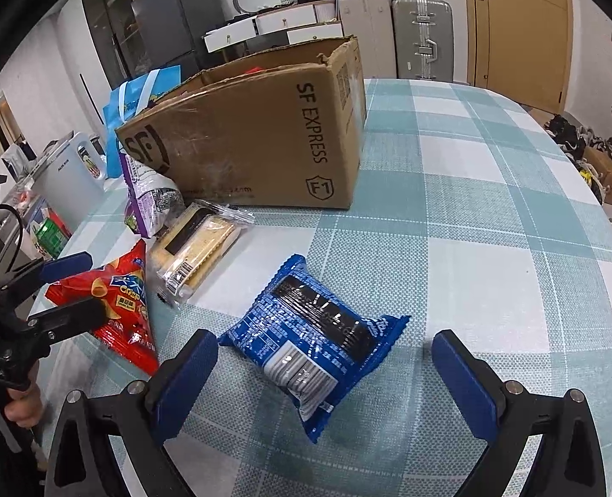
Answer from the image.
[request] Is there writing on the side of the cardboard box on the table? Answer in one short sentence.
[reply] Yes, the cardboard box has writing on its side.
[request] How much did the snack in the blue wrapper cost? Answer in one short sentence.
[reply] I can't tell its price from the photo.
[request] The red bag at pixel <117, 305> is how far from the camera, in cm?
[reply] about 14.2cm
[request] i need the depth for the blue biscuit packet at pixel <312, 339>
Use cm.
[reply] about 10.8cm
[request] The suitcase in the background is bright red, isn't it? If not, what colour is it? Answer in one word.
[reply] Grey
